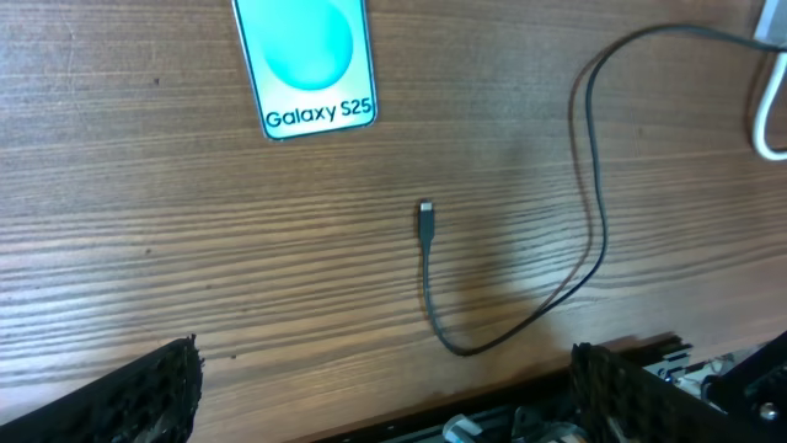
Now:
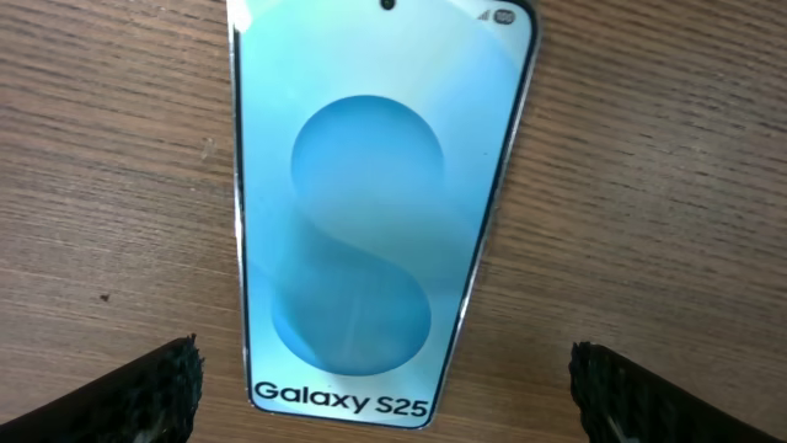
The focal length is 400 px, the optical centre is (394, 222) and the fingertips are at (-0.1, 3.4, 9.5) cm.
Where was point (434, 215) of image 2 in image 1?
out of view
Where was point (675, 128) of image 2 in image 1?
out of view
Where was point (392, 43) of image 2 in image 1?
out of view
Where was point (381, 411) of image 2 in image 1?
[345, 115]
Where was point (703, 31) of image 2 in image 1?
out of view
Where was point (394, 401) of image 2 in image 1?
[350, 104]
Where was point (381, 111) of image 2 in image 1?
out of view
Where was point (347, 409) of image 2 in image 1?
[325, 119]
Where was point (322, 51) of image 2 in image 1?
out of view
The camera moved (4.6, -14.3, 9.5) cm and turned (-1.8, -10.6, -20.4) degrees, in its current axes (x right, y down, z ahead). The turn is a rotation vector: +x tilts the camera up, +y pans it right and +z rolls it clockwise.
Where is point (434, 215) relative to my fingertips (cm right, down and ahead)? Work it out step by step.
In image 1: out of view, so can't triangulate
Estimated depth ≈ 11.2 cm
Right of the camera = (x - centre x) · depth / focal length = (434 - 394) · 11.2 / 400 = 1.1 cm
Down from the camera = (y - centre y) · depth / focal length = (215 - 222) · 11.2 / 400 = -0.2 cm
From the fingertips = (right, down, depth) - fingertips = (1.1, -0.2, 11.2) - (-0.1, 3.4, 9.5) = (1.2, -3.6, 1.7) cm
Would the fingertips close on that exact spot? no
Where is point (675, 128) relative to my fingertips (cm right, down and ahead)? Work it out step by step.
In image 1: out of view, so can't triangulate
Estimated depth ≈ 11.0 cm
Right of the camera = (x - centre x) · depth / focal length = (675 - 394) · 11.0 / 400 = 7.7 cm
Down from the camera = (y - centre y) · depth / focal length = (128 - 222) · 11.0 / 400 = -2.6 cm
From the fingertips = (right, down, depth) - fingertips = (7.7, -2.6, 11.0) - (-0.1, 3.4, 9.5) = (7.8, -6.0, 1.5) cm
Would the fingertips close on that exact spot? no
